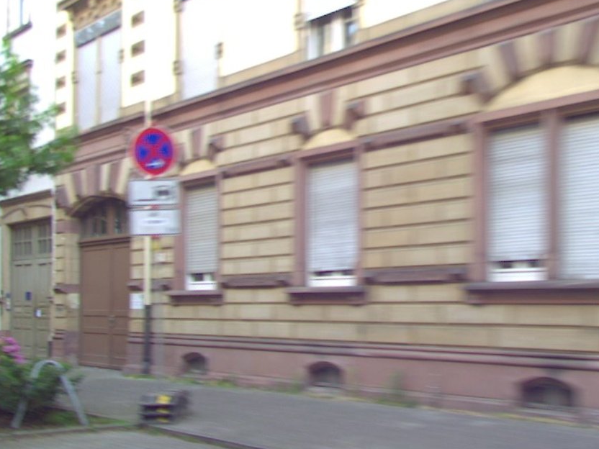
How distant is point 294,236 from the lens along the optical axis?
11465mm

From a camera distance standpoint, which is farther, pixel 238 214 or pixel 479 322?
pixel 238 214

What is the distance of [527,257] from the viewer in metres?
8.69

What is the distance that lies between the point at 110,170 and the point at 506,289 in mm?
9454

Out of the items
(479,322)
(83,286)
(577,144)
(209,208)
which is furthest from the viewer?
(83,286)

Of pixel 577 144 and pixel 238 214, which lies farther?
pixel 238 214

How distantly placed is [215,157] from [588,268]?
7.14 metres

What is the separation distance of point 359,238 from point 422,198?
1.26m

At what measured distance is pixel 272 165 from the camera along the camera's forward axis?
468 inches

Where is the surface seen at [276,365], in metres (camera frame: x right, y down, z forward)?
(-0.36, 2.21, 11.46)

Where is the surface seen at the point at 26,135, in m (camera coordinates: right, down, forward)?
(-3.71, -1.16, 10.43)

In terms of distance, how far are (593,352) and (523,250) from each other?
1545 millimetres

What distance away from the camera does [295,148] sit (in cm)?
1158

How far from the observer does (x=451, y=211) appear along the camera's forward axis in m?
9.31

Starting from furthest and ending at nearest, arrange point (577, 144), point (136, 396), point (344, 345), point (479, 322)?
point (136, 396) → point (344, 345) → point (479, 322) → point (577, 144)

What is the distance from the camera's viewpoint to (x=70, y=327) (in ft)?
54.8

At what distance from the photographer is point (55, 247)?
56.0 ft

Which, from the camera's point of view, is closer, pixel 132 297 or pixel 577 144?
pixel 577 144

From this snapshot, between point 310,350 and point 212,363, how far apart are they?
8.15 feet

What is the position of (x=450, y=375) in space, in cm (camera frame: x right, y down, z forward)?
(195, 190, 903)

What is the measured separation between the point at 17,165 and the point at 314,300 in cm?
444

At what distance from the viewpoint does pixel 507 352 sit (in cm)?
851

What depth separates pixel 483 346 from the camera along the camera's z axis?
8786mm
